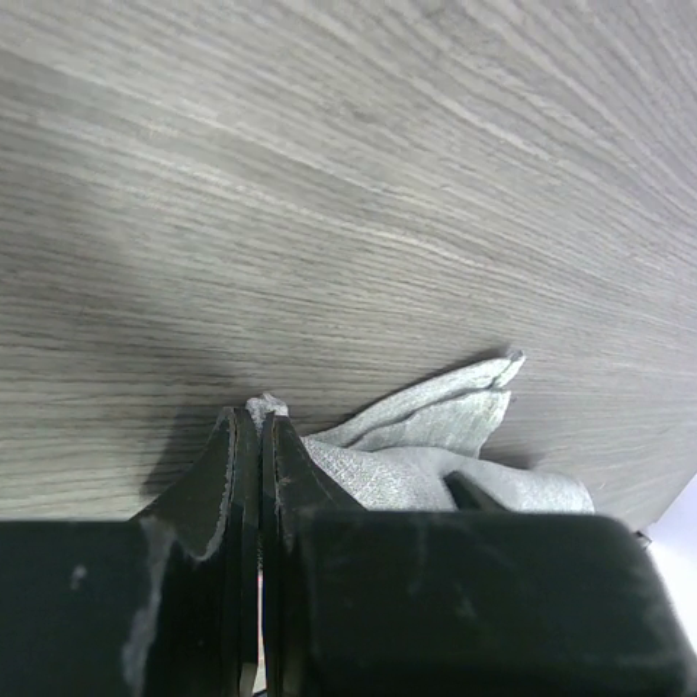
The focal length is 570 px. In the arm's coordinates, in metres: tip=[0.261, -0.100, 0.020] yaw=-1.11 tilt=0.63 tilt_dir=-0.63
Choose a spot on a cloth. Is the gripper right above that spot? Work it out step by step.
Cloth: pixel (392, 453)
Spot straight below the gripper: (236, 399)
Gap right in the picture ≈ 0.056 m
Gap up in the picture ≈ -0.044 m
Picture right, in the arm's axes = (cos(yaw), sin(yaw)) = (cos(-1.11), sin(-1.11)) = (0.445, -0.896)
Picture up, in the arm's axes = (-sin(yaw), cos(yaw)) = (0.896, 0.445)
Move = gap right × picture right + gap up × picture up = 0.056 × (0.445, -0.896) + (-0.044) × (0.896, 0.445) = (-0.015, -0.070) m
New position = tip + move = (0.261, -0.100) + (-0.015, -0.070) = (0.246, -0.170) m
Distance to move = √((-0.015)² + (-0.070)²) = 0.072 m
Lined up (within 0.02 m)? 0.072 ≥ 0.02, so no
